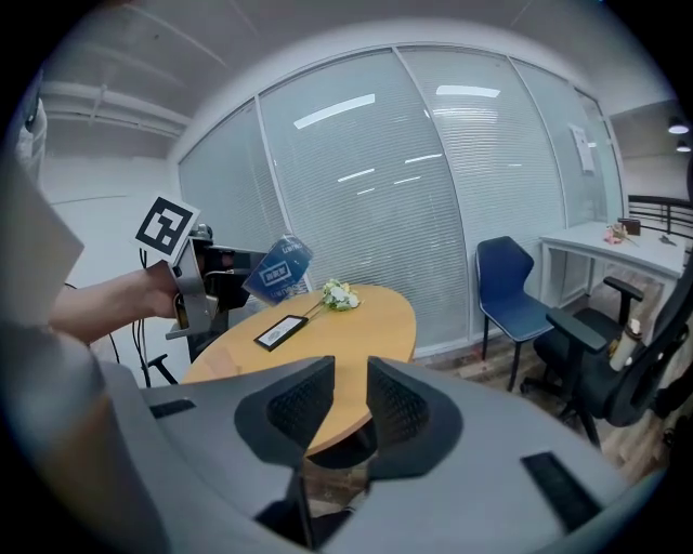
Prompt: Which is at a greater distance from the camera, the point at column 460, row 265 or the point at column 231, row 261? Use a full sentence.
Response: Between the point at column 460, row 265 and the point at column 231, row 261, the more distant from the lens is the point at column 460, row 265.

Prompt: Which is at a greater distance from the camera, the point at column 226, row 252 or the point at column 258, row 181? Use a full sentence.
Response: Between the point at column 226, row 252 and the point at column 258, row 181, the more distant from the lens is the point at column 258, row 181.

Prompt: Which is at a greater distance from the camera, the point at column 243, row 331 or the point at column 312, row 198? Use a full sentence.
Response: Between the point at column 243, row 331 and the point at column 312, row 198, the more distant from the lens is the point at column 312, row 198.

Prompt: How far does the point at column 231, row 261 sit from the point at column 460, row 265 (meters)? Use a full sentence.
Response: The real-world distance between the point at column 460, row 265 and the point at column 231, row 261 is approximately 1.180 meters.

